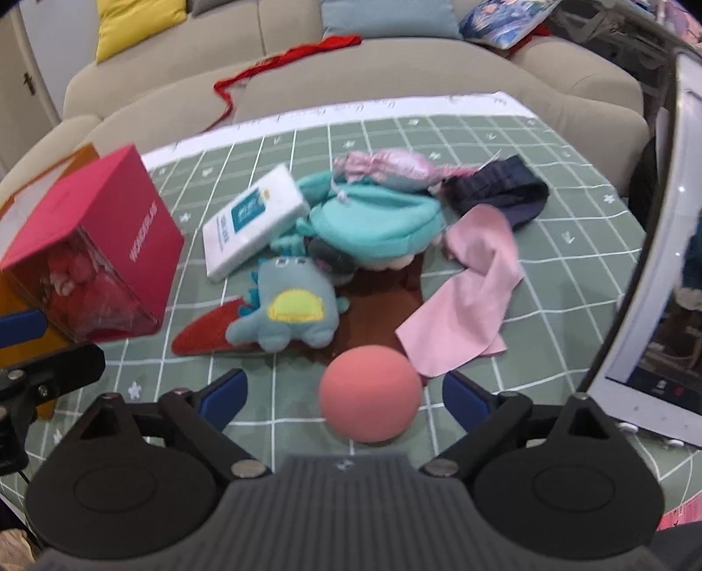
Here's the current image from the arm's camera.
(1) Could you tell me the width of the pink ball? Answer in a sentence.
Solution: My estimate is 0.051 m.
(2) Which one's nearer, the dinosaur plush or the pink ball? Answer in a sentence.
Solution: That would be the pink ball.
